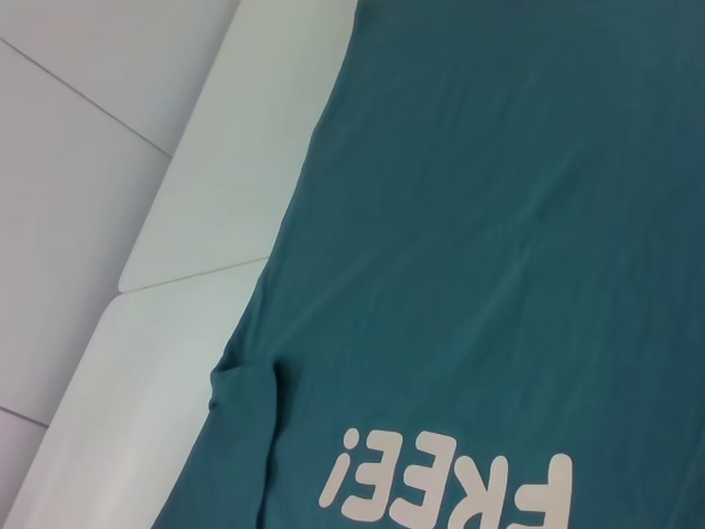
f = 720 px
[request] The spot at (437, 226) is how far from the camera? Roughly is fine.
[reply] 0.51 m.
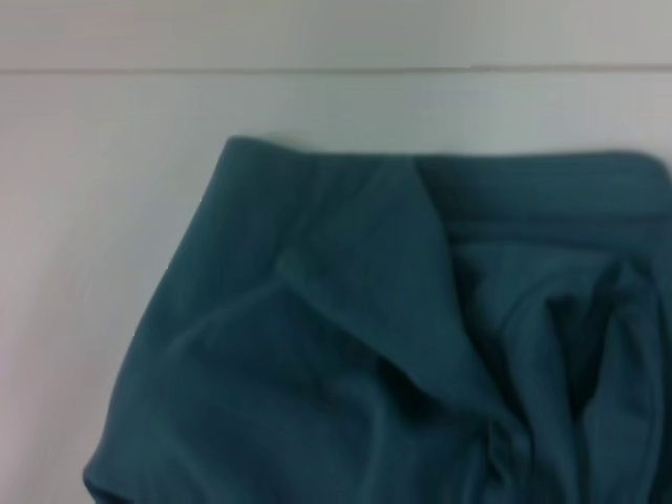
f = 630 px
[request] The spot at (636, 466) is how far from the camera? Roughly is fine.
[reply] 0.25 m.
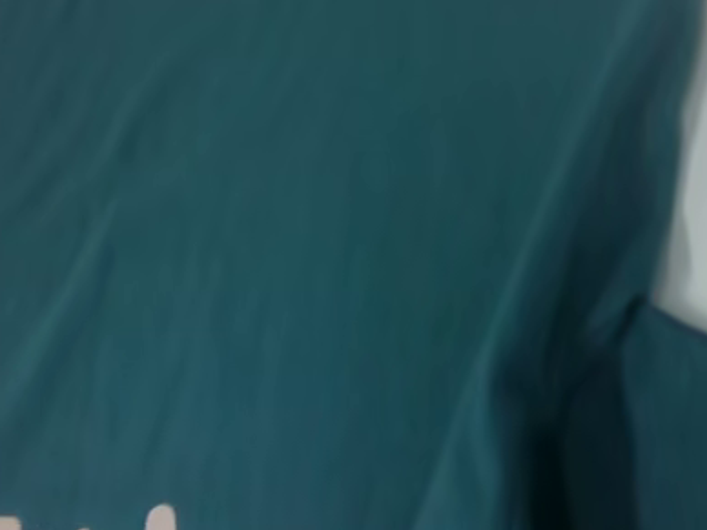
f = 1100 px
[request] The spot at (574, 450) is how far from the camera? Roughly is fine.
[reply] 0.27 m.
